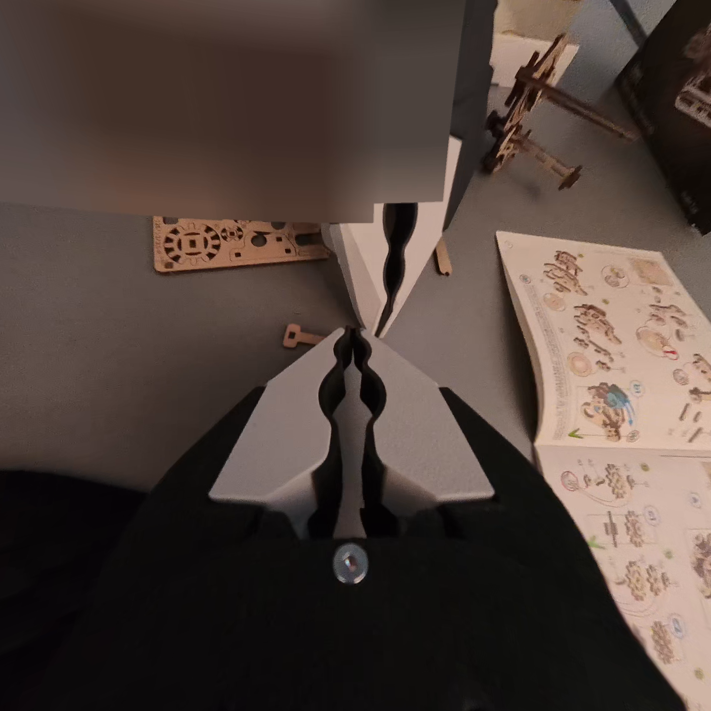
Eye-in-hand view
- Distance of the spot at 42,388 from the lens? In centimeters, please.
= 14.1
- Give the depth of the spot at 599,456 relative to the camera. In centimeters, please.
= 17.1
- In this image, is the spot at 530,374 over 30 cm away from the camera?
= no
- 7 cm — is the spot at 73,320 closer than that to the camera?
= no
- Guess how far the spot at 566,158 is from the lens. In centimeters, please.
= 26.1
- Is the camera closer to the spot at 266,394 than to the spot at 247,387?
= yes
